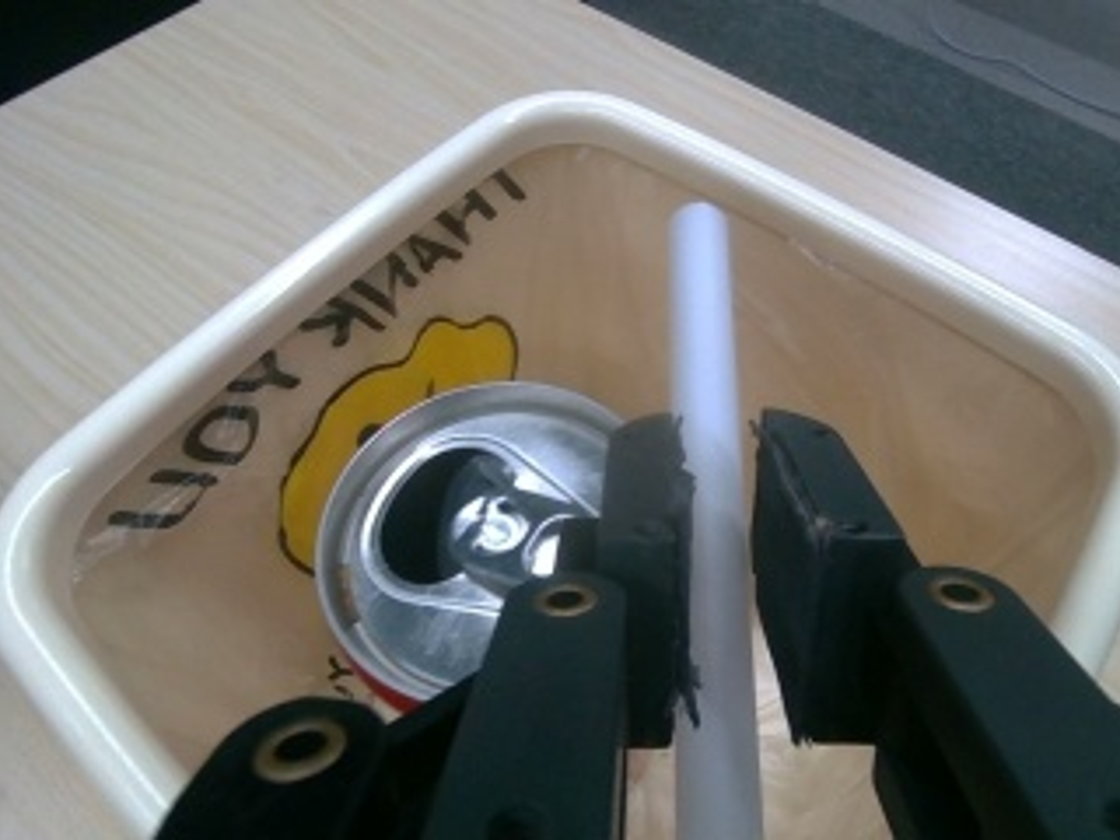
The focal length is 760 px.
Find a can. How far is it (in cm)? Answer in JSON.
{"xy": [463, 484], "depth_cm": 10.0}
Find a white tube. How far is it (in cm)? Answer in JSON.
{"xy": [715, 761], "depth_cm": 7.9}
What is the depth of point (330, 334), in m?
0.16
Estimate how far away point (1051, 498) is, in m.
0.15
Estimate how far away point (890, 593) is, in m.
0.07
